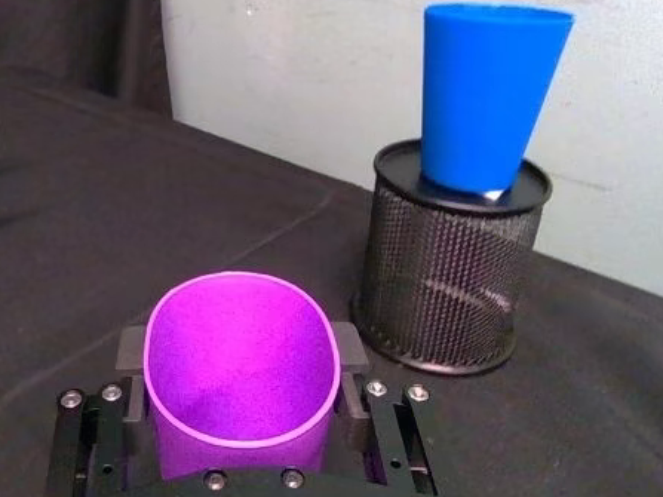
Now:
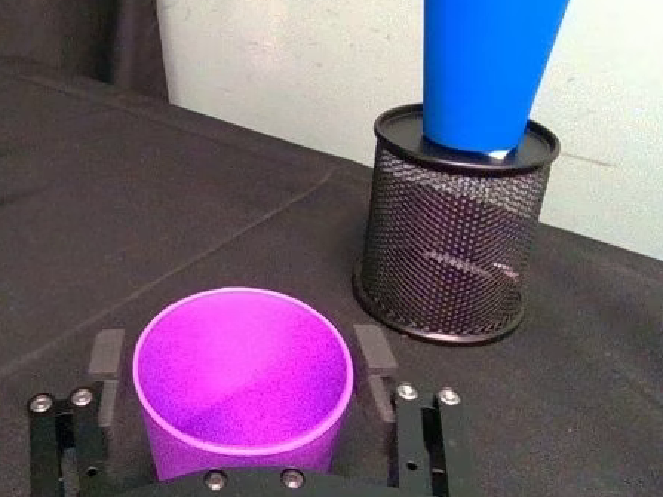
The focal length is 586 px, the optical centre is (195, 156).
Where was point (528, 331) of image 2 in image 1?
[520, 363]
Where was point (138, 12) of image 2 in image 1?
[144, 24]
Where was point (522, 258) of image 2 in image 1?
[515, 293]
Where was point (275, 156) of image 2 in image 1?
[277, 177]
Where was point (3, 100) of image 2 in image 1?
[10, 113]
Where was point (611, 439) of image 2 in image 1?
[597, 474]
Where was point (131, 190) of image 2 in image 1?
[135, 210]
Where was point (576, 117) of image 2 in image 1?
[575, 141]
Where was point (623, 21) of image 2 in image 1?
[621, 49]
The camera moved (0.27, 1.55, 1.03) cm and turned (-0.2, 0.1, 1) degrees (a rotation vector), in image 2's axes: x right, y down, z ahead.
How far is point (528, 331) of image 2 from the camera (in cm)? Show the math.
Same point in image 1: (520, 363)
Lens distortion: small
Corrected for the turn = (520, 363) rotated by (0.2, -0.1, -1) degrees = (522, 355)
Shift in y = 355 - 331 = 24 px
Pixels from centre = 355 - 156 = 199 px
Depth = (focal length × move down - pixels from centre × move ahead) / shift = (586 × 1.55 - 199 × 1.03) / 24 = (908.3 - 204.97) / 24 = 703.33 / 24 = 29.3 cm
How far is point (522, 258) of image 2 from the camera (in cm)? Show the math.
Same point in image 1: (515, 293)
Lens distortion: small
Corrected for the turn = (515, 293) rotated by (0.2, -0.1, -1) degrees = (516, 285)
Shift in y = 285 - 258 = 27 px
Pixels from centre = 285 - 156 = 129 px
Depth = (focal length × move down - pixels from centre × move ahead) / shift = (586 × 1.55 - 129 × 1.03) / 27 = (908.3 - 132.87) / 27 = 775.43 / 27 = 28.7 cm
